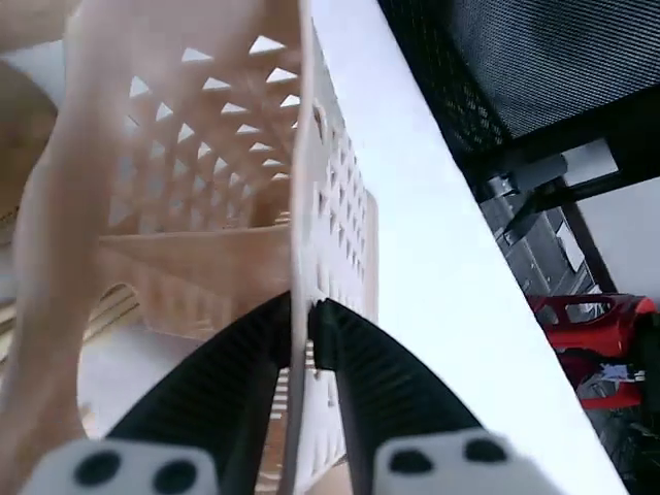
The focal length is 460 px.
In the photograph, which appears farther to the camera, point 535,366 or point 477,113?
point 477,113

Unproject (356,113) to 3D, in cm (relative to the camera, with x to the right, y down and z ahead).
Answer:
(1.3, -10.2, 35.4)

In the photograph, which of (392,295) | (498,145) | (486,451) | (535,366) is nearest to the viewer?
(486,451)

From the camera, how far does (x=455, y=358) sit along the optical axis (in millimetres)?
360

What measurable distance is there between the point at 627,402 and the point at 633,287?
3.022ft

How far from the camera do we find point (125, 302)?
224 millimetres

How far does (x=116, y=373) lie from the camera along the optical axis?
216mm

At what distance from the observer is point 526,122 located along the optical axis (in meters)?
0.608

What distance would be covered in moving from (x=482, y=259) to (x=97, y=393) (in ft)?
1.034

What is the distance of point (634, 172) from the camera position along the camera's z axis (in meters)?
1.642

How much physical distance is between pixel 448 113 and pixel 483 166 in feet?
0.309

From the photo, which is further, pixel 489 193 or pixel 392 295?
pixel 489 193

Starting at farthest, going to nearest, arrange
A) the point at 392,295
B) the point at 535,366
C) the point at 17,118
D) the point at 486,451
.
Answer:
1. the point at 535,366
2. the point at 392,295
3. the point at 17,118
4. the point at 486,451

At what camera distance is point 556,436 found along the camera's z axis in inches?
16.41

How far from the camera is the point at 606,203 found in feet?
6.646

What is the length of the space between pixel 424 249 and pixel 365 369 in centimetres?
27.4

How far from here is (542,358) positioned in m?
0.433

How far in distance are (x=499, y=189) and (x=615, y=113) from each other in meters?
0.201

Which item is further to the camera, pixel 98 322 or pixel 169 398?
pixel 98 322

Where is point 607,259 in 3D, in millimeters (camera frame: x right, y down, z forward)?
(1211, 52, 2109)

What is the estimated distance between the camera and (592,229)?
2105mm

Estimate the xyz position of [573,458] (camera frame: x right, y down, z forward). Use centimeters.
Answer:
(21.4, 19.3, 42.7)

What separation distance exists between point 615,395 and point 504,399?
1.239 metres
